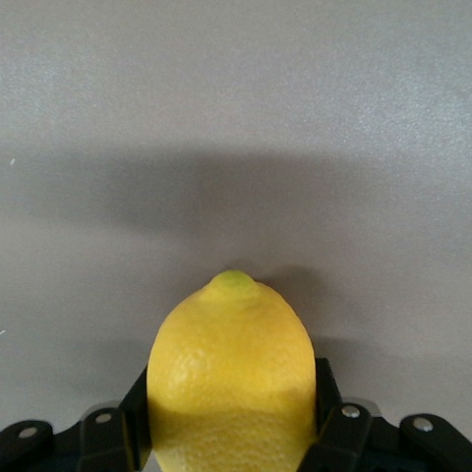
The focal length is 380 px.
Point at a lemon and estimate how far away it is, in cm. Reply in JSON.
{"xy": [231, 368], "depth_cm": 11.4}
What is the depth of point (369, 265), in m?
0.15
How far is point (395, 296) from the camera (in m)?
0.15
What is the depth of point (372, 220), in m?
0.15
